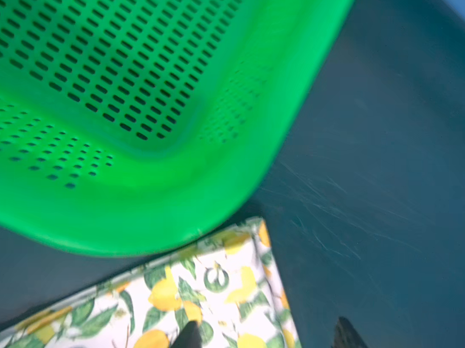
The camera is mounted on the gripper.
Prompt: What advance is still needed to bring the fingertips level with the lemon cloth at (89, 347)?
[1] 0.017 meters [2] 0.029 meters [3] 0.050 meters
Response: [3]

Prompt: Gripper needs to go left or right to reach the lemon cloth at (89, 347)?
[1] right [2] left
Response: [2]

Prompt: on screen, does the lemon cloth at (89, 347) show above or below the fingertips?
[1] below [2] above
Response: [1]

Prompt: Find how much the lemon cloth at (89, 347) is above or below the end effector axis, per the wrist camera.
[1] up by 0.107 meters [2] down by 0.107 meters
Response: [2]

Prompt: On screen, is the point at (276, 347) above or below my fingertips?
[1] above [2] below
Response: [2]

